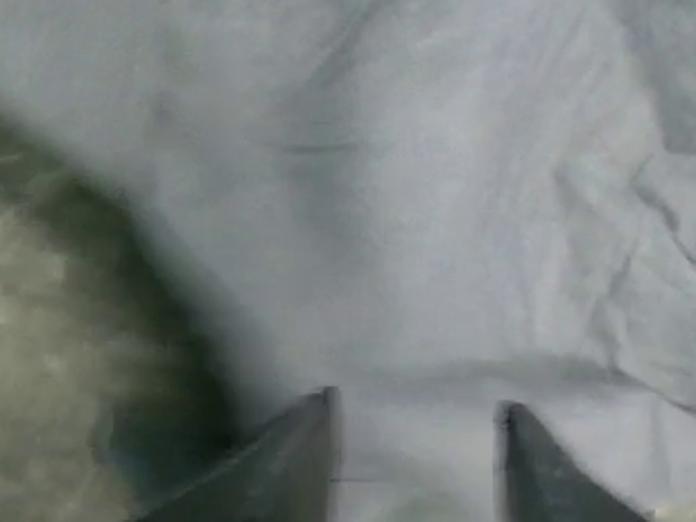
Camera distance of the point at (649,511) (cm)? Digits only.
45.9

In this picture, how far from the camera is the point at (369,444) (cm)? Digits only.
35.0

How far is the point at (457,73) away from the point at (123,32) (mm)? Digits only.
131

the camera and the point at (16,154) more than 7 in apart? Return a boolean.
true

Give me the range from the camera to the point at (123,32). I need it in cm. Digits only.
28.6

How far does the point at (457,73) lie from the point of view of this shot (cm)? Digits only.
35.3

